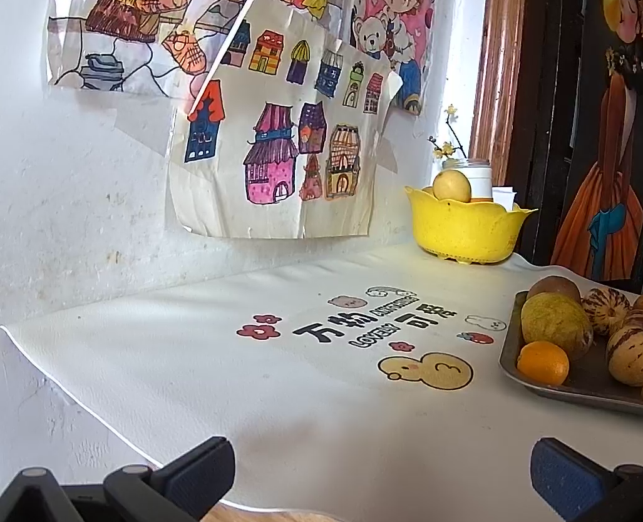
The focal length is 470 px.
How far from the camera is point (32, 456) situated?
1.005ft

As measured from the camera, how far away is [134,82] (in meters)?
0.349

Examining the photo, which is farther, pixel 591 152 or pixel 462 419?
pixel 591 152

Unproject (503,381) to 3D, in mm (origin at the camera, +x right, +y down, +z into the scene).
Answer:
(121, 79, 284)

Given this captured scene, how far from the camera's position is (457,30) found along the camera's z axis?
0.794m

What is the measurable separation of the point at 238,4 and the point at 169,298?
292mm

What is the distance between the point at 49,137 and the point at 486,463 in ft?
1.177

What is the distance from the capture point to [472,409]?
0.245 m

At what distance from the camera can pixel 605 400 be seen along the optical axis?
0.231m

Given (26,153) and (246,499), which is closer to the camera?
(246,499)

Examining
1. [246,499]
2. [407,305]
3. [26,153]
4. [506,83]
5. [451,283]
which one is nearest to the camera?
[246,499]

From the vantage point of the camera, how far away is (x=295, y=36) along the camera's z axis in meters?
0.472

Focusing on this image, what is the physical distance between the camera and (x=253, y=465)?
18.1 cm

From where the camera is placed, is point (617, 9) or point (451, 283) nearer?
point (451, 283)

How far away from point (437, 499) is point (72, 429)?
320mm

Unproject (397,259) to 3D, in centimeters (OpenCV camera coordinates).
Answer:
(10.9, -0.3, 66.2)

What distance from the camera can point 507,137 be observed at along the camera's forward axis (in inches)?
30.73

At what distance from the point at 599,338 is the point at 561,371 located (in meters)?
0.167

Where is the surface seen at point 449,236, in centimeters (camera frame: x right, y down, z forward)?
(18.8, -3.9, 67.5)

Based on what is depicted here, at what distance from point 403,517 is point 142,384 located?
15.9 centimetres

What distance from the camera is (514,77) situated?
0.757 metres

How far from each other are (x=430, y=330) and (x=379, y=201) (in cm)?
38.1

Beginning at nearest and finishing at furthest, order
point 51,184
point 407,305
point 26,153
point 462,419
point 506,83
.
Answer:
point 462,419
point 26,153
point 51,184
point 407,305
point 506,83
